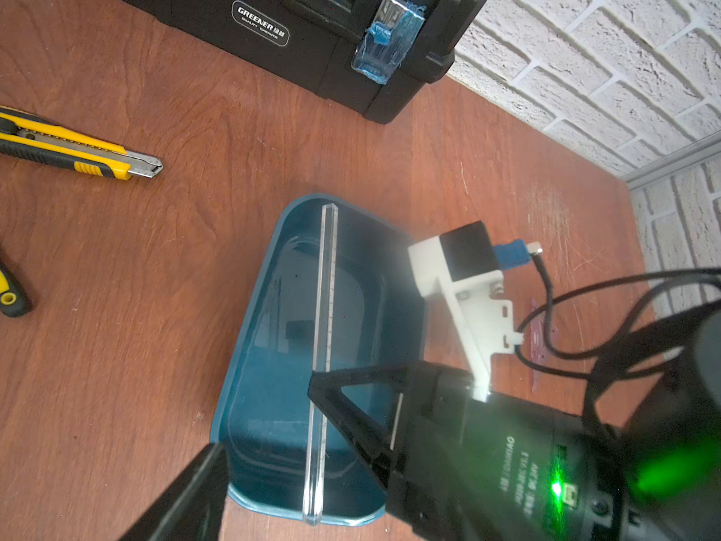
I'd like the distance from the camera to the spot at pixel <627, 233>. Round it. About 0.69 m
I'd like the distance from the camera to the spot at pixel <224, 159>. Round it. About 0.32 m
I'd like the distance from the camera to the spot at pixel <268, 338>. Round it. About 0.29 m
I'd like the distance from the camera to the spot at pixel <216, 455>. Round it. About 0.08 m
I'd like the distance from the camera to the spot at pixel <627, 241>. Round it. About 0.69 m
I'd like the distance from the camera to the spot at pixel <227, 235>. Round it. About 0.30 m
